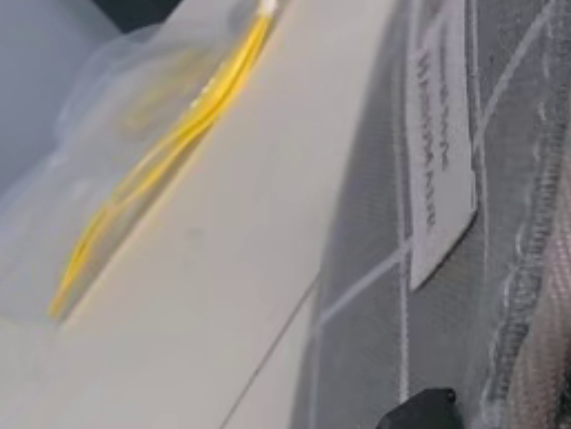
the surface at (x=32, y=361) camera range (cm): 39.3
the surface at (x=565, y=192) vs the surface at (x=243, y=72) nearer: surface at (x=565, y=192)
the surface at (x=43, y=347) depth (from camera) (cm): 39.5
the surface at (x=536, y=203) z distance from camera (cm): 7.6
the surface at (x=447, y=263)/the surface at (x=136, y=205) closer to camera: surface at (x=447, y=263)
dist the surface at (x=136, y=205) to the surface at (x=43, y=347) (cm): 8.0
